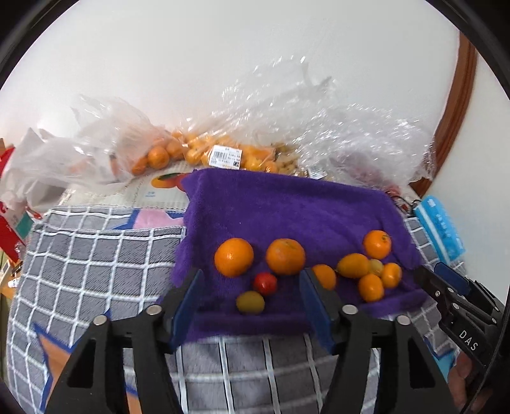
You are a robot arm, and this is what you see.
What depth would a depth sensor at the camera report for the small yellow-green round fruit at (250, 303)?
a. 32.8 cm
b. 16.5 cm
b. 16.5 cm
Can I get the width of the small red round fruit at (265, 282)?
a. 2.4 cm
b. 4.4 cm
a. 2.4 cm
